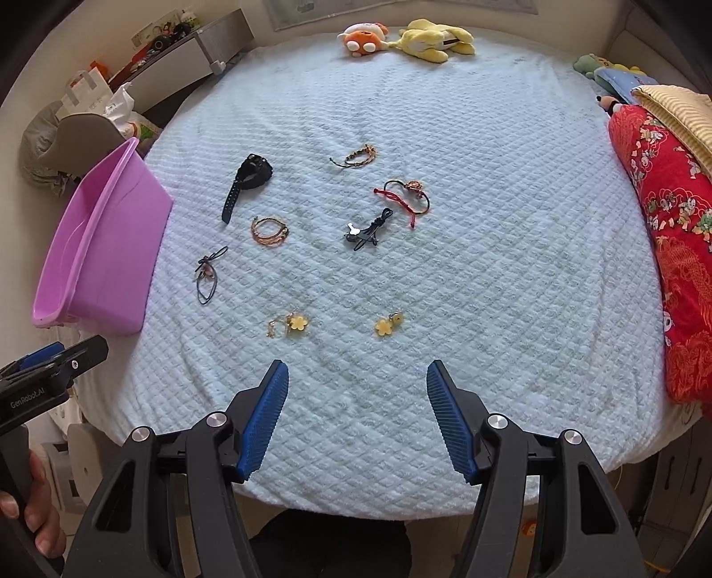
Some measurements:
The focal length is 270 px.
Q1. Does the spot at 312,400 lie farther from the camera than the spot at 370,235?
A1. no

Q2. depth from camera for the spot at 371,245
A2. roughly 35.5 cm

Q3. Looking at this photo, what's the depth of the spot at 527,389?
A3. roughly 26.9 cm

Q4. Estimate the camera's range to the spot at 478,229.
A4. roughly 34.1 cm

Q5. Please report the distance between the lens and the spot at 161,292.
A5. roughly 39.3 cm

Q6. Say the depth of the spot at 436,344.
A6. roughly 30.4 cm

